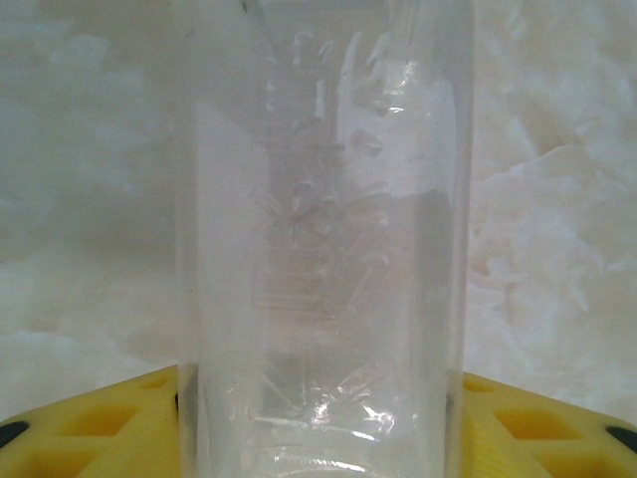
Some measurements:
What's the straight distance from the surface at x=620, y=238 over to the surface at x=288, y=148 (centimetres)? I'd say 20.2 cm.
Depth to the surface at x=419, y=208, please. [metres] The surface at x=419, y=208 sits about 0.192 m away.
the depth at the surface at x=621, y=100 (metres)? Close to 0.231 m.
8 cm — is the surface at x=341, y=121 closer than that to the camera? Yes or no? no
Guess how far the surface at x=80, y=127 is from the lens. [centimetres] 15.1 cm from the camera.
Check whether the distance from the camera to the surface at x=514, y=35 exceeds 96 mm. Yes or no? yes
